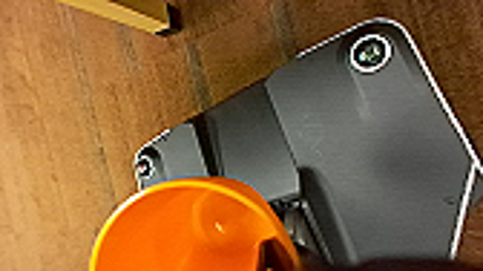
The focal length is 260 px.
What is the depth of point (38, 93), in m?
1.333
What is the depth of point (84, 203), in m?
1.241
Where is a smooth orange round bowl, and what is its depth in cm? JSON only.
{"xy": [194, 223], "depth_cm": 17.2}
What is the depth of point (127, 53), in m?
1.016
